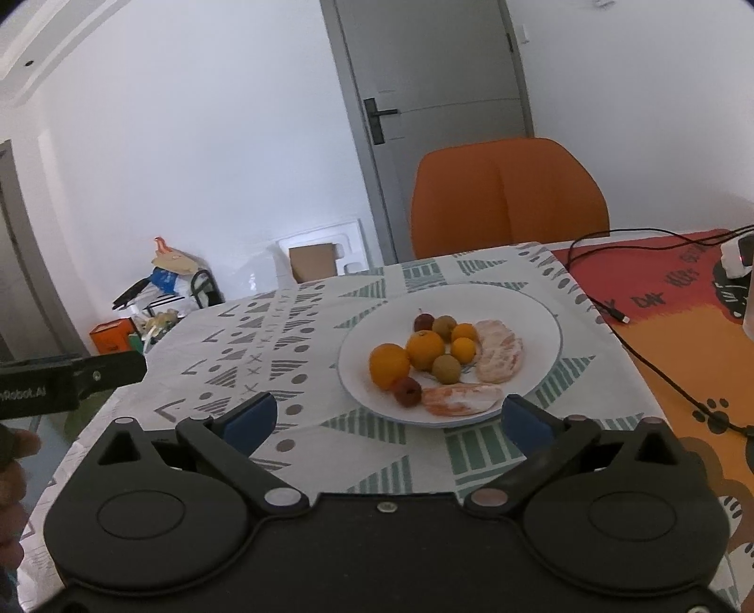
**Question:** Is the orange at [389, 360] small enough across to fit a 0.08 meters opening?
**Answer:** Yes

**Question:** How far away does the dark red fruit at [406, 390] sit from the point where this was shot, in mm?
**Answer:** 295

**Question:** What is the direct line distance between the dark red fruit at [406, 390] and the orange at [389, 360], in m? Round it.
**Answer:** 0.03

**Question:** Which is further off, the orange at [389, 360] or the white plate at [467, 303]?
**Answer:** white plate

